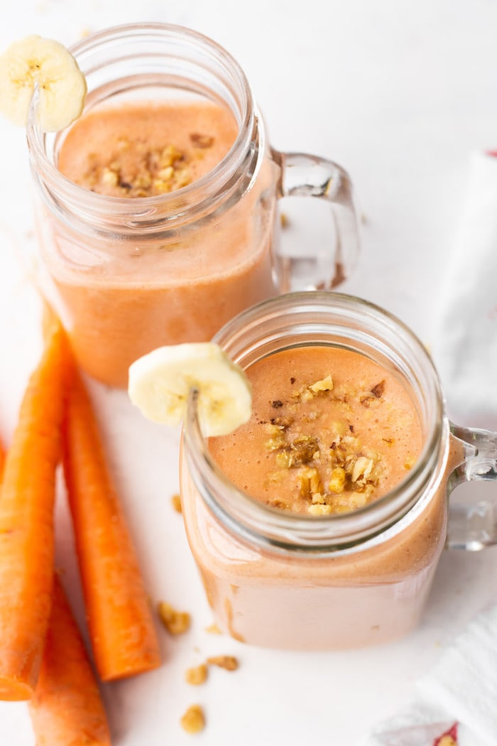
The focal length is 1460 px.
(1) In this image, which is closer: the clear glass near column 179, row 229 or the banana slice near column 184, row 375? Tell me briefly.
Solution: The banana slice is the nearer one.
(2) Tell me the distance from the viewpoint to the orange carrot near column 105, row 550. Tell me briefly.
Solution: Close to 19.4 inches.
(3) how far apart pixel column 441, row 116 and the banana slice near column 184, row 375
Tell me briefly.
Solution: Just about 8.5 inches.
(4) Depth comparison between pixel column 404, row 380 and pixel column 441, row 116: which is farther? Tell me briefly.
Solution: Pixel column 441, row 116, I'd say.
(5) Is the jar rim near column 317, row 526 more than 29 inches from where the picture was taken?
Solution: No
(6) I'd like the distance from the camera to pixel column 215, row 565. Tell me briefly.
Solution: The camera is 16.4 inches from pixel column 215, row 565.
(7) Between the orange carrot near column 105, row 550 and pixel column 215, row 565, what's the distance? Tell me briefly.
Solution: Around 3.3 inches, point to point.
